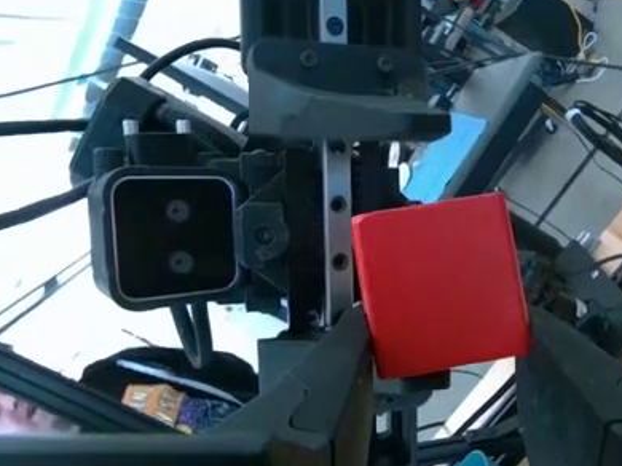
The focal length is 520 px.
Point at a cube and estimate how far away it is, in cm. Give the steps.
Position in the image: (442, 281)
Endpoints: (426, 205), (455, 365)
Size in the image = √((455 - 426)² + (365 - 205)²) = 163 px
Real size ≈ 3.0 cm
Distance from the camera = focal length × real size / size in the image = 520 × 3.0 / 163 = 9.6 cm
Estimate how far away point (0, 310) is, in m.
3.077
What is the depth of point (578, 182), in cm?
273.7
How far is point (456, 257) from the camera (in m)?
0.096
